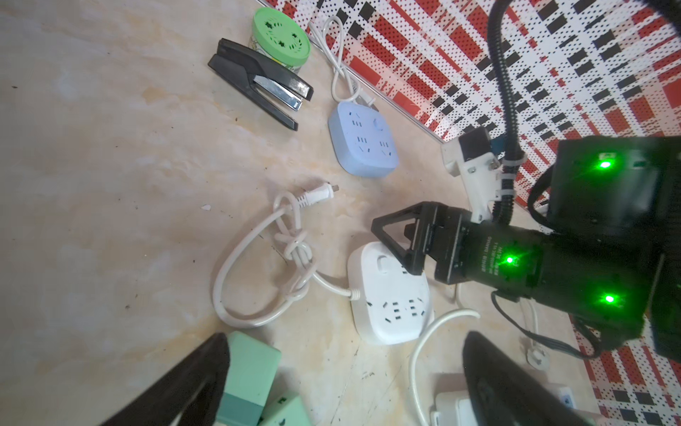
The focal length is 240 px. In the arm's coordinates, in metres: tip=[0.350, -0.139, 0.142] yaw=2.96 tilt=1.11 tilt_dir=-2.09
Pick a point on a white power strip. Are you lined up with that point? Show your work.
White power strip: pixel (393, 306)
Spot straight below the gripper: (261, 356)
Gap right in the picture: about 0.126 m
Gap up in the picture: about 0.043 m
Picture right, in the arm's axes = (cos(yaw), sin(yaw)) = (cos(2.96), sin(2.96)) = (-0.984, 0.181)
Picture up, in the arm's axes = (-sin(yaw), cos(yaw)) = (-0.181, -0.984)
Move = gap right * picture right + gap up * picture up = 0.126 * (-0.984, 0.181) + 0.043 * (-0.181, -0.984) = (-0.132, -0.020) m
Goal = tip + move = (0.350, -0.139) + (-0.132, -0.020) = (0.218, -0.159) m
Length of the move = sqrt((-0.132)^2 + (-0.020)^2) = 0.134 m
Lined up (within 0.02 m)? 0.134 >= 0.02, so no
